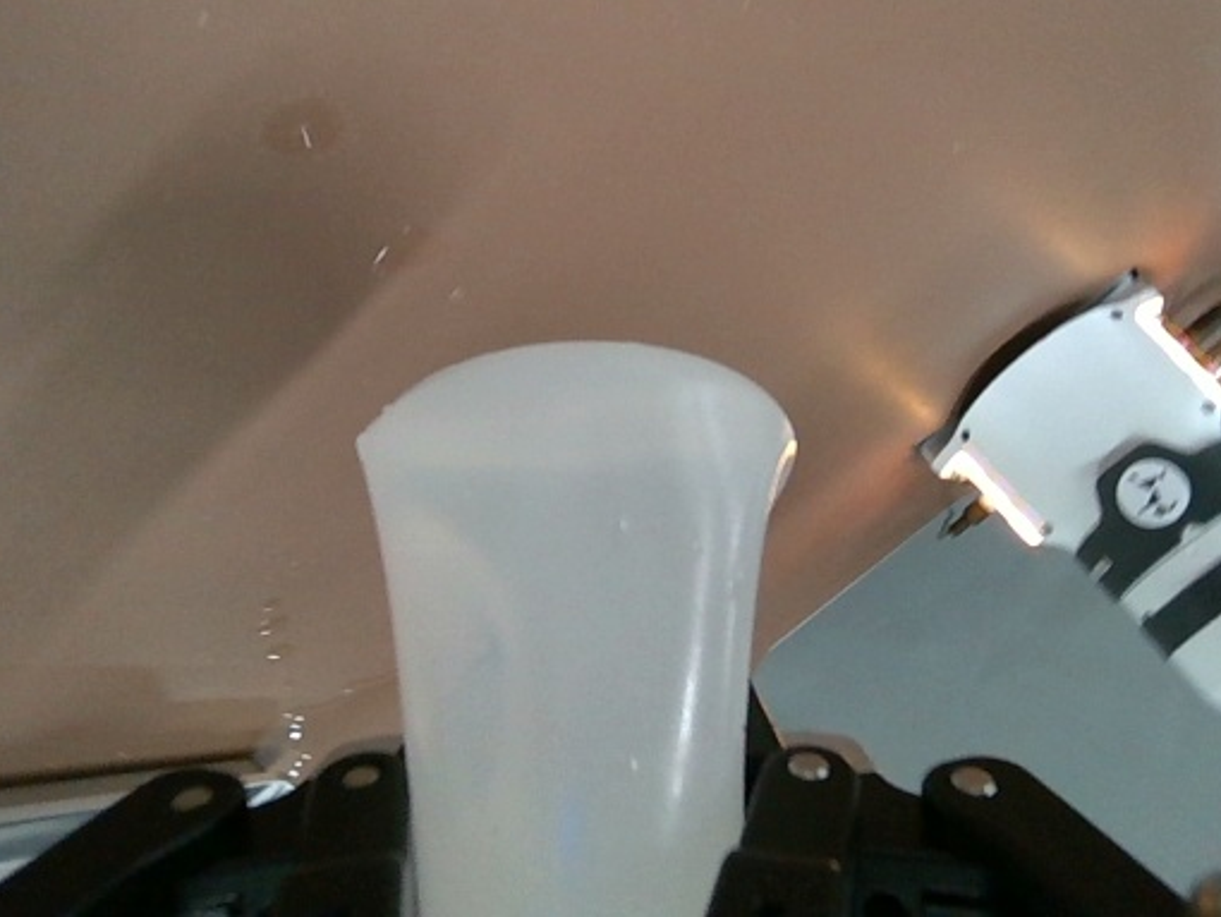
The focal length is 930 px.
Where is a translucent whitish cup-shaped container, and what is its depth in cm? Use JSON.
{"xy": [575, 492], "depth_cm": 12.5}
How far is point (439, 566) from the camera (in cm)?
12.6
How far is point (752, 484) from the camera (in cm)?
13.4
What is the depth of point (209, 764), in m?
0.452
